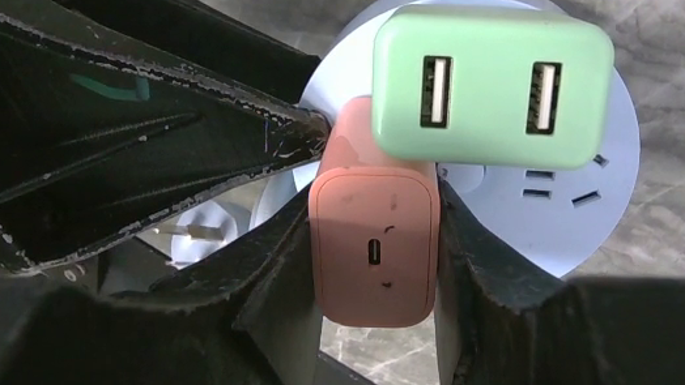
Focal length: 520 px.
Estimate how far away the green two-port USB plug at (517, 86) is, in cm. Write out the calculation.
Real span: about 4.1 cm
Endpoints: (372, 77), (608, 93)
Span in the image = sqrt((608 - 372)^2 + (93 - 77)^2) = 237 px
Distance = focal length * real span / span in the image = 520 * 4.1 / 237 = 9.0 cm
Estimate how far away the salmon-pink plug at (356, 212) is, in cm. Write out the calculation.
Real span: about 2.7 cm
Endpoints: (310, 212), (439, 212)
Span in the image = 439 - 310 = 129 px
Distance = focal length * real span / span in the image = 520 * 2.7 / 129 = 10.9 cm
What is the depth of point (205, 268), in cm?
8.3
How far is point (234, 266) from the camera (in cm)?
8.3
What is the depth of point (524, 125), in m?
0.09
